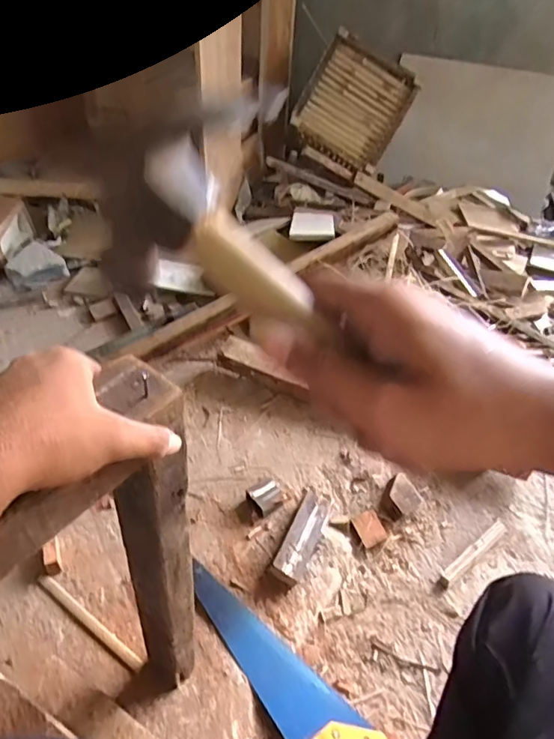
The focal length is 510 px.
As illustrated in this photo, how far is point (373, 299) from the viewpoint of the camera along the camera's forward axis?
0.212 metres

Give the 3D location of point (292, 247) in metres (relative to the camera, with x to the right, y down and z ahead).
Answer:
(0.041, -0.322, 1.361)

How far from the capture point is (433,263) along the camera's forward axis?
136.4 centimetres

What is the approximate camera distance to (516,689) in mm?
472

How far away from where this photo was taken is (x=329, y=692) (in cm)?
72.2

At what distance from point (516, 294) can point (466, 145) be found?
0.735m

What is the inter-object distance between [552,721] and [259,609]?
1.445 ft

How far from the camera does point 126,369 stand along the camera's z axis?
354 mm

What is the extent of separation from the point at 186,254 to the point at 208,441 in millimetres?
617

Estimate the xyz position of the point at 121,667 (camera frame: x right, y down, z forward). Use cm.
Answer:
(-21.7, 41.5, 71.8)

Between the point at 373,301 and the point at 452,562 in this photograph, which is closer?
the point at 373,301

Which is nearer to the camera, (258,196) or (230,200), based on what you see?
(230,200)

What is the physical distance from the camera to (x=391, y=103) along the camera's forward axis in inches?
64.68

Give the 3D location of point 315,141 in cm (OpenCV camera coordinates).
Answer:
(12.5, -74.0, 166.9)

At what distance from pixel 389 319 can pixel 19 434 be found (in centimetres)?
18.9

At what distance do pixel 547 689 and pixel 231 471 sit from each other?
2.029 ft

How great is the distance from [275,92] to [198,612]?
1.796 m

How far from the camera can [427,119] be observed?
183.4 centimetres

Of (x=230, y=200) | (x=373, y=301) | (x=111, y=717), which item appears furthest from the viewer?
(x=230, y=200)

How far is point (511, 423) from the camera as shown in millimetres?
196

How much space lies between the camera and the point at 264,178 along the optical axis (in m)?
1.798

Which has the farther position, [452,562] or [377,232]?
[377,232]

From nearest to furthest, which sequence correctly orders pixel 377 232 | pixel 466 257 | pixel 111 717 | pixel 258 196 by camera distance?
pixel 111 717 < pixel 377 232 < pixel 466 257 < pixel 258 196
